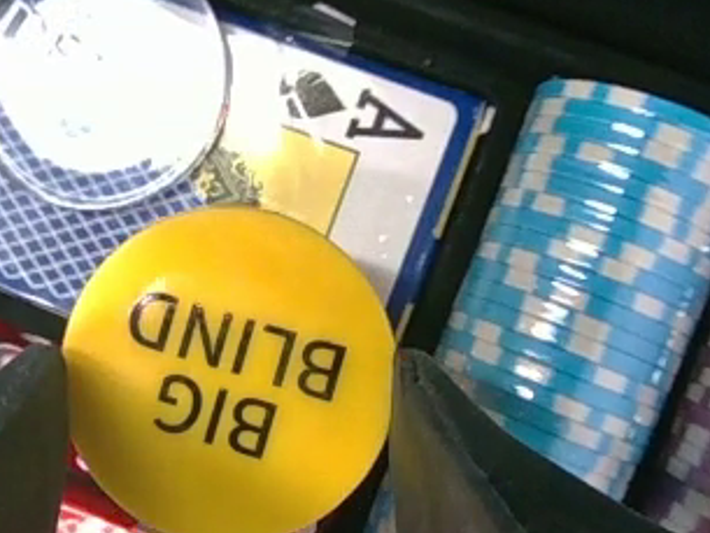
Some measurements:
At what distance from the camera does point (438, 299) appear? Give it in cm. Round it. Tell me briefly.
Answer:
It's about 19 centimeters away.
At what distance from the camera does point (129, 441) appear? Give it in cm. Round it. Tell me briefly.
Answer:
It's about 14 centimeters away.
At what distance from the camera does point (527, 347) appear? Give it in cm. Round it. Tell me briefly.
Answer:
It's about 17 centimeters away.
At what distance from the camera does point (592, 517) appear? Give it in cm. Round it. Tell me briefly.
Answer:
It's about 9 centimeters away.
